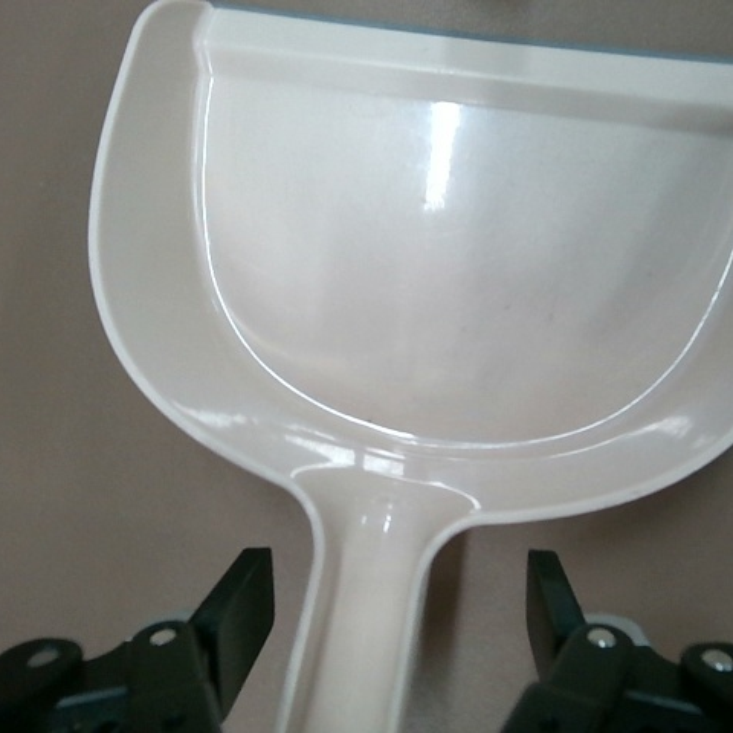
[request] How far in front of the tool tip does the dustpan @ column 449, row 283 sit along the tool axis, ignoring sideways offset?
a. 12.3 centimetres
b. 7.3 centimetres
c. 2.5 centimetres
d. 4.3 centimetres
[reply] d.
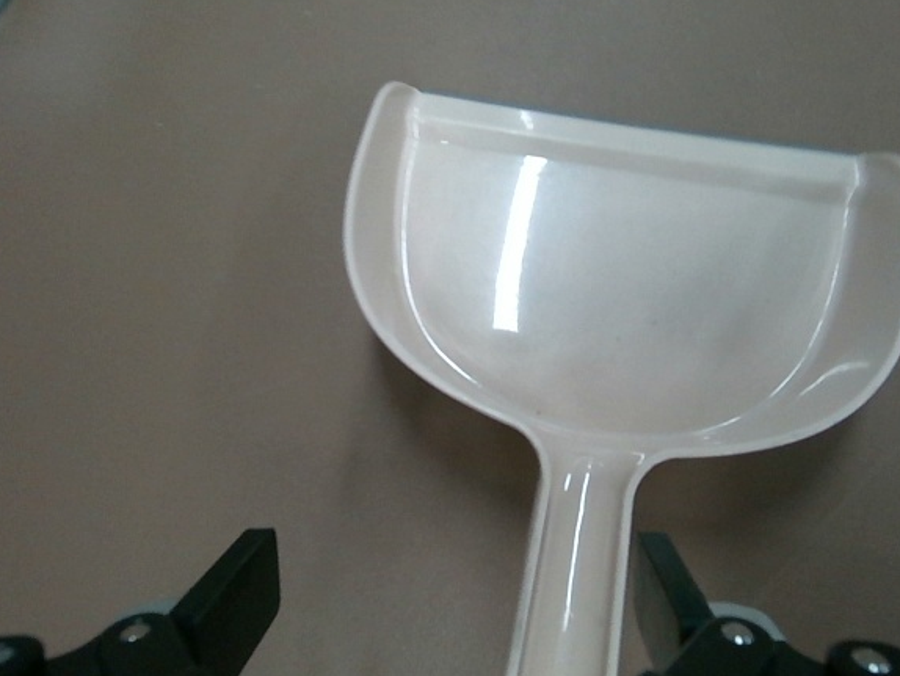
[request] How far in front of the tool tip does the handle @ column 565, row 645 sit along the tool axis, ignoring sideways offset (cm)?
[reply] 1.6 centimetres.
